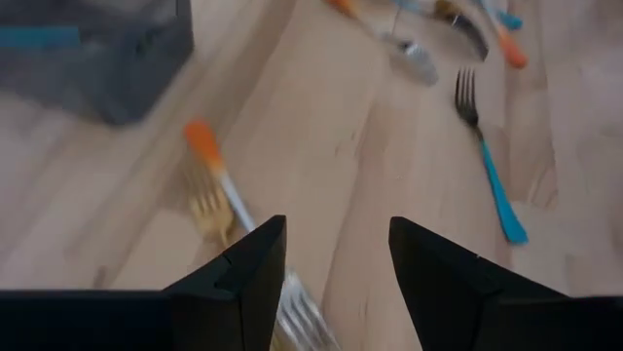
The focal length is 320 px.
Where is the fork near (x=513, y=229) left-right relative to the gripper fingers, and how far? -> right 6.2 in
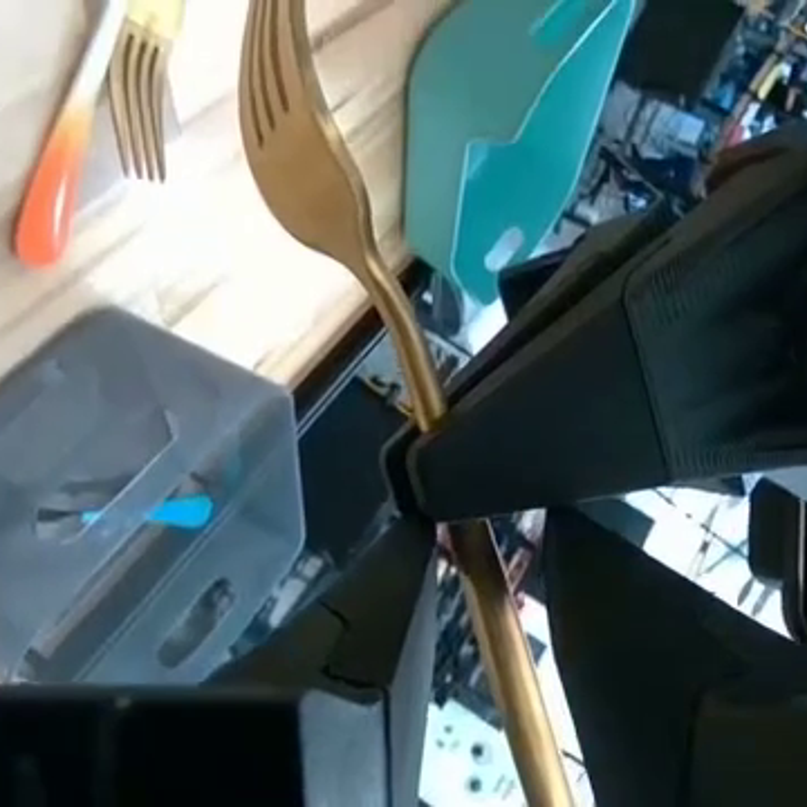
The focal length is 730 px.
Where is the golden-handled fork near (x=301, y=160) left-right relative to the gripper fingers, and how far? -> left 1.2 in
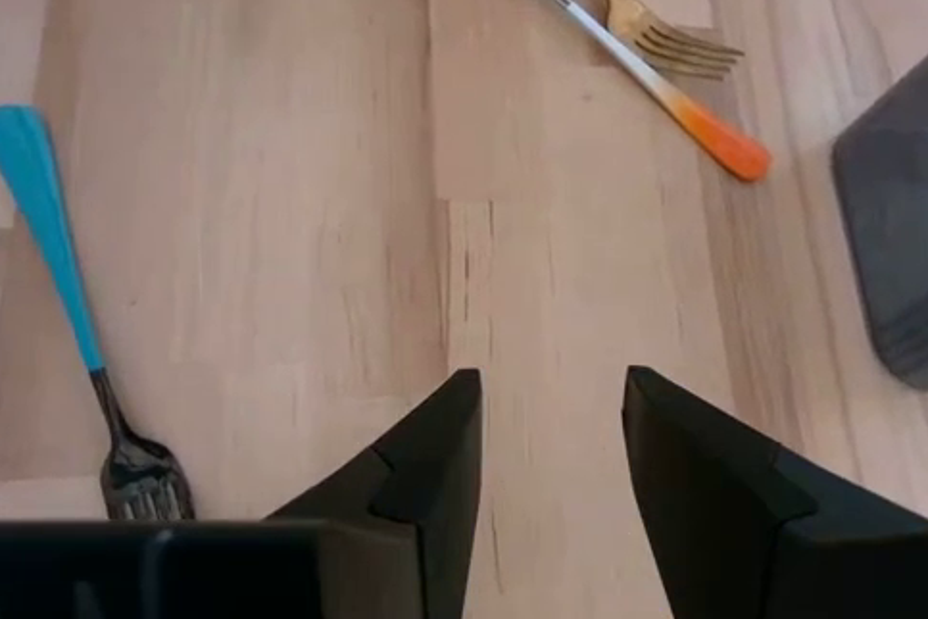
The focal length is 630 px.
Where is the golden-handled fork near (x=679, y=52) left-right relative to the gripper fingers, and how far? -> right 2.7 in
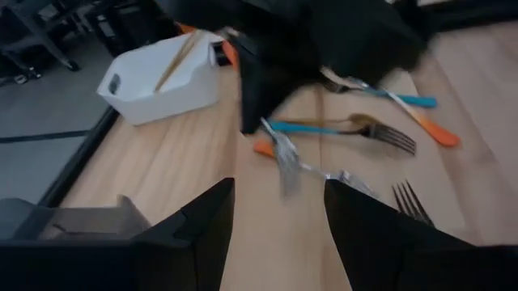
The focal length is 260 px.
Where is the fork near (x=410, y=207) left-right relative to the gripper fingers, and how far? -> right 5.6 in
